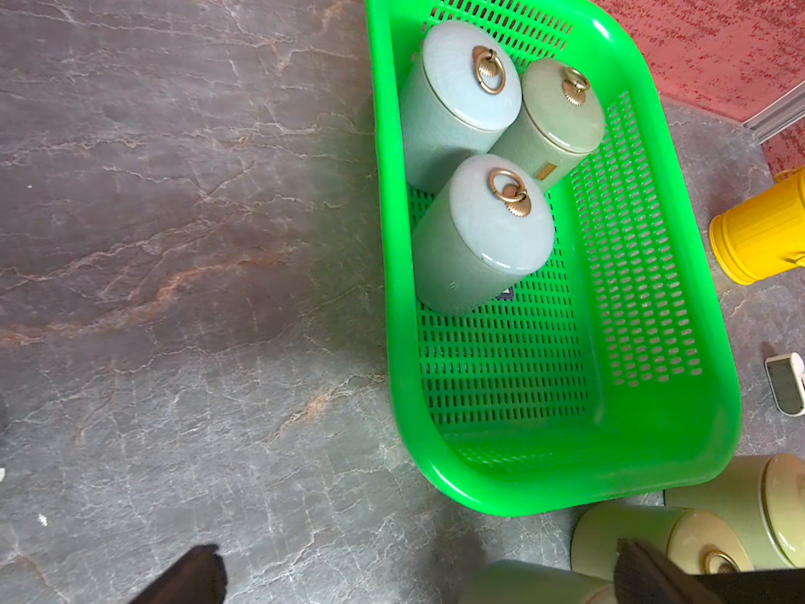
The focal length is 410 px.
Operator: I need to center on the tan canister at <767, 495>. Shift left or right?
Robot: Hmm, right.
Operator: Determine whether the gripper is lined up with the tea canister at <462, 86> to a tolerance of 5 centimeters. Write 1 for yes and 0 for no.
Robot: 0
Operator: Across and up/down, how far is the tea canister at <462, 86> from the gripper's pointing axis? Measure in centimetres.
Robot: Move 2.9 centimeters right and 10.0 centimeters up.
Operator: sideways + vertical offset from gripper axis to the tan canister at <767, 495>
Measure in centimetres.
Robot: Shift 25.5 centimeters right and 14.9 centimeters down.
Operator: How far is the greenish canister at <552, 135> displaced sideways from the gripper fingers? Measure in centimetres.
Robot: Something like 10.0 centimeters right.
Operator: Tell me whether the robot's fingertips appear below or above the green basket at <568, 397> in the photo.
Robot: The robot's fingertips appear below the green basket at <568, 397> in the photo.
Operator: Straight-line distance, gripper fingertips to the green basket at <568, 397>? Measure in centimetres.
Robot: My estimate: 28.8 centimeters.
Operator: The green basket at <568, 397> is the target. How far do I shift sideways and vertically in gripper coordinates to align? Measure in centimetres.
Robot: You'd move 12.9 centimeters right and 12.0 centimeters down.
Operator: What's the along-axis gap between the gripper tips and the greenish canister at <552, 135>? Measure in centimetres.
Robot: The greenish canister at <552, 135> is 27.2 centimeters ahead.
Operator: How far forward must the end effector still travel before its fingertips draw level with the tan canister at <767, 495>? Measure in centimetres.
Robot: It's 15.3 centimeters.
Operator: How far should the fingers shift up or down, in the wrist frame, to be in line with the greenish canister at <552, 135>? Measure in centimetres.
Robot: Just 7.1 centimeters up.
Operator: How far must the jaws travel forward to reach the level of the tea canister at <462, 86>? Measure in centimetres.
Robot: 24.6 centimeters ahead.
